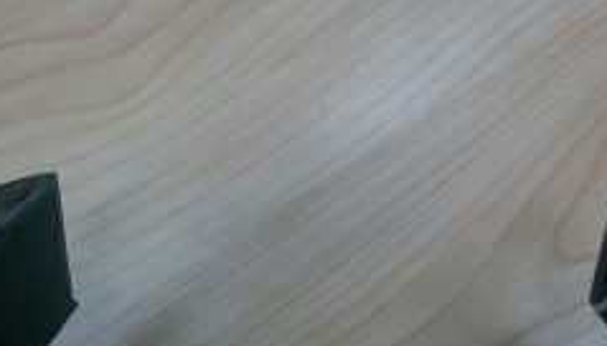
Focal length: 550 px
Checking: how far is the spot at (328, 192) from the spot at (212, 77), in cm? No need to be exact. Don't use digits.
Four centimetres
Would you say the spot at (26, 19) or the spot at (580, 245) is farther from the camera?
The spot at (26, 19)
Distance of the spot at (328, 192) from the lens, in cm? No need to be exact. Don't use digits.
Thirteen centimetres
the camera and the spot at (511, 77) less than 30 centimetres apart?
Yes
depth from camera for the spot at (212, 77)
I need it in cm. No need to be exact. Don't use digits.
Fourteen centimetres
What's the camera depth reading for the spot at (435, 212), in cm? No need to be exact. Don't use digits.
Twelve centimetres
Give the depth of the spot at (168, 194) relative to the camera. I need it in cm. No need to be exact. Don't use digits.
Twelve centimetres
